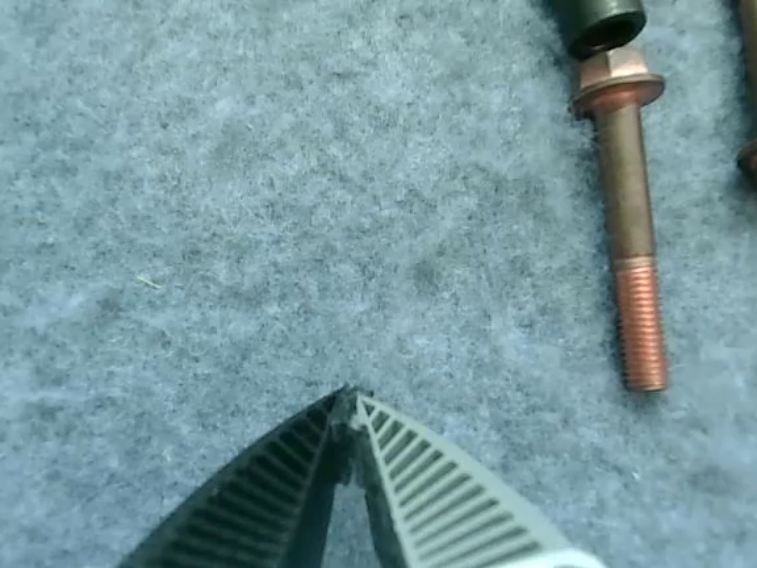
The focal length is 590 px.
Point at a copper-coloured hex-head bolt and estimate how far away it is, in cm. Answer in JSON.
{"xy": [619, 84], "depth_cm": 12.7}
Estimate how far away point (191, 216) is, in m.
0.14
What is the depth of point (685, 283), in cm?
13.7
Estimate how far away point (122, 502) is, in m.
0.14
